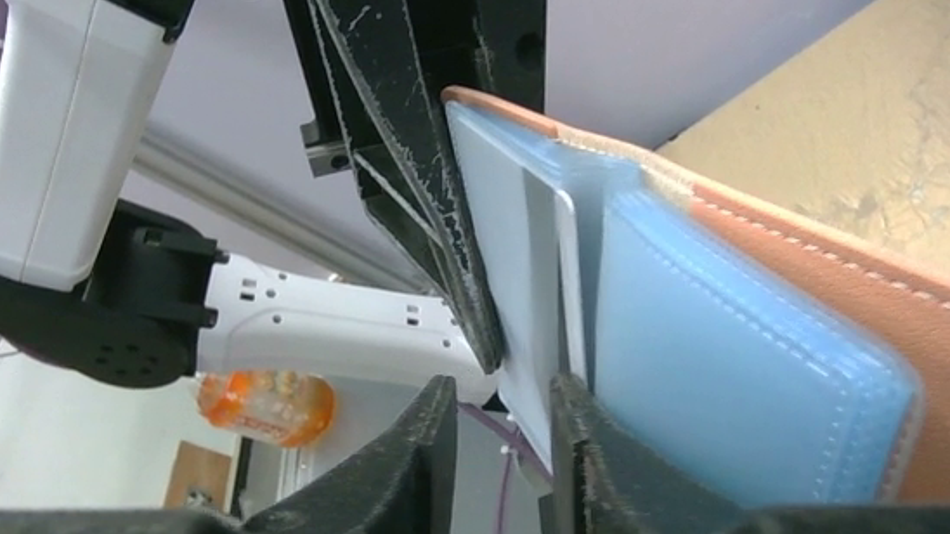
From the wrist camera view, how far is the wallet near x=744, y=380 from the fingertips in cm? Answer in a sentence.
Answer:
I estimate 6.4 centimeters.
